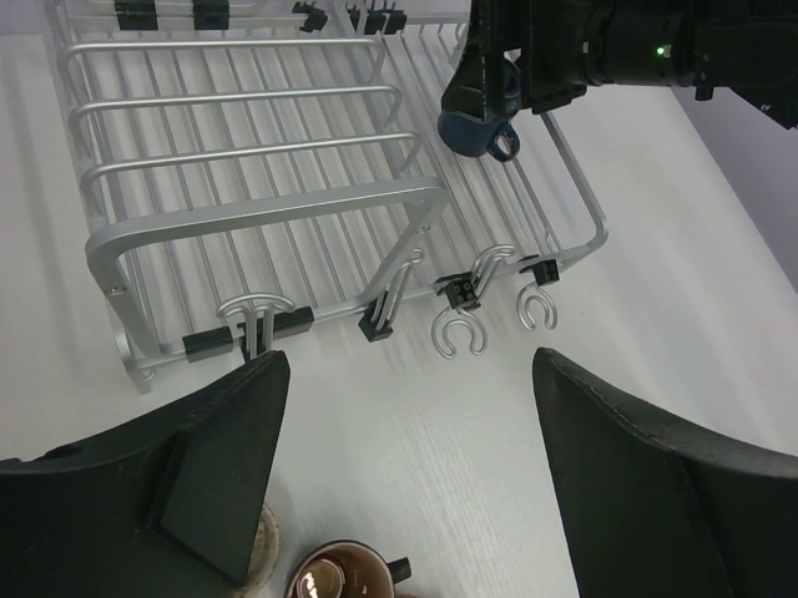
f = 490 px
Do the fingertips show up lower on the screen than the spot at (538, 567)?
No.
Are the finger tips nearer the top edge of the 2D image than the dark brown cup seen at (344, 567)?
Yes.
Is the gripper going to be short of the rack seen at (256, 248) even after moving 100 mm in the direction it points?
Yes.
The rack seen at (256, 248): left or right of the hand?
The side of the gripper that the rack seen at (256, 248) is on is the left.
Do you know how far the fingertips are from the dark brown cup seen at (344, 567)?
Straight-line range from the fingertips to the dark brown cup seen at (344, 567): 267 mm.
